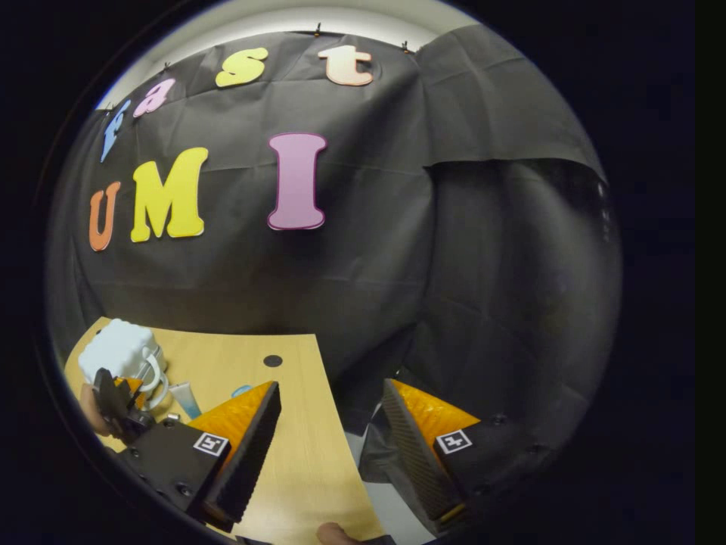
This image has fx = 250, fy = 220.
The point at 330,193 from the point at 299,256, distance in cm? approx. 24.3 centimeters
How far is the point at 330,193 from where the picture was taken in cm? approx. 73.4 centimeters
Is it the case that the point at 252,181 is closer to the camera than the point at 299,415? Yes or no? no
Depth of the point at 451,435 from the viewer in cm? approx. 7.0 centimeters
